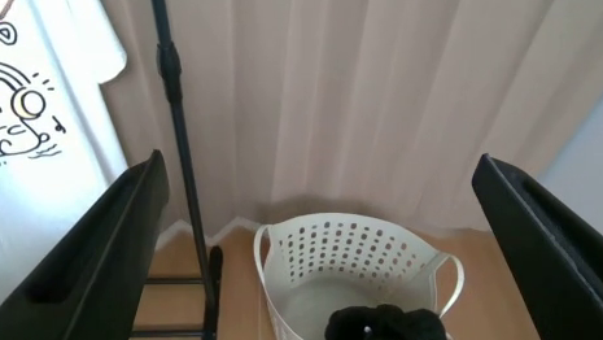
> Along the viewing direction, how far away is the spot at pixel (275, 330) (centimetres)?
Approximately 96 centimetres
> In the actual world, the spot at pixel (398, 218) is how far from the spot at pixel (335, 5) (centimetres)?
Approximately 79 centimetres
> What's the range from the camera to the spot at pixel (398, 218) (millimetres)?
Approximately 1423 millimetres
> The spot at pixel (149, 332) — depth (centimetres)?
Approximately 112 centimetres
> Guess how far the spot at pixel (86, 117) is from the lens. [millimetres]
Approximately 778 millimetres
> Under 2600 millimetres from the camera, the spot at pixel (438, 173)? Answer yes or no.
Yes
